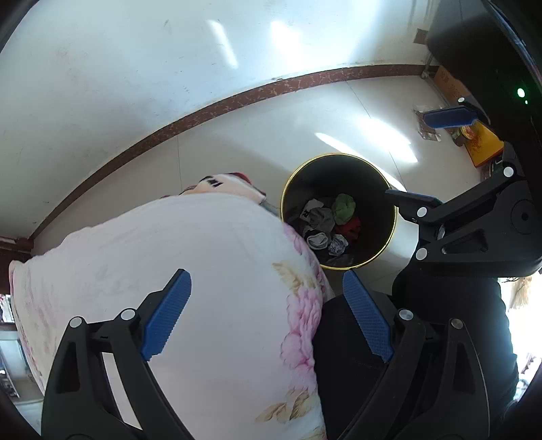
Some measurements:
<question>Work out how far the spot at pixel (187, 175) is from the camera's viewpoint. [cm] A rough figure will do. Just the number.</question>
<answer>72</answer>
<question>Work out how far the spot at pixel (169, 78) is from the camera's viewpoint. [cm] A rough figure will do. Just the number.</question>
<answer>62</answer>
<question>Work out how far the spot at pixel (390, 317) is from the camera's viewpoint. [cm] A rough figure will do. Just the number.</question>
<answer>7</answer>
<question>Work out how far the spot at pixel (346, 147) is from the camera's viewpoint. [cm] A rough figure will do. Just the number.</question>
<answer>63</answer>
